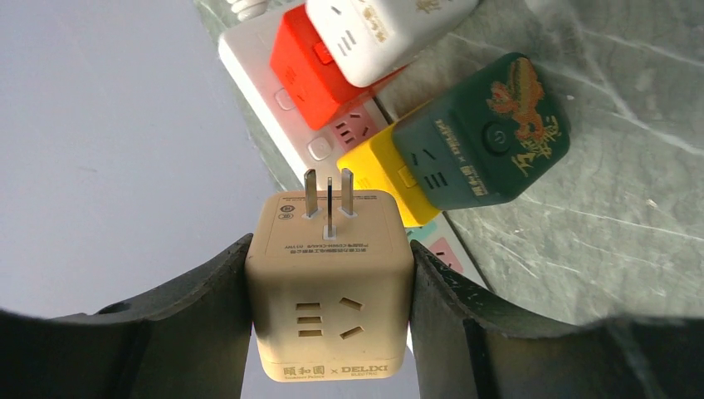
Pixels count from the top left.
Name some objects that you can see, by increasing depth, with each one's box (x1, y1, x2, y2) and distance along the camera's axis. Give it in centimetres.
1. yellow plug adapter: [245, 170, 414, 382], 11.2 cm
2. dark green plug adapter: [393, 53, 570, 210], 15.4 cm
3. white cube plug adapter: [306, 0, 478, 87], 16.5 cm
4. yellow plug adapter: [337, 123, 440, 228], 20.4 cm
5. red plug adapter: [270, 4, 398, 131], 20.6 cm
6. white power strip: [218, 1, 388, 190], 24.6 cm

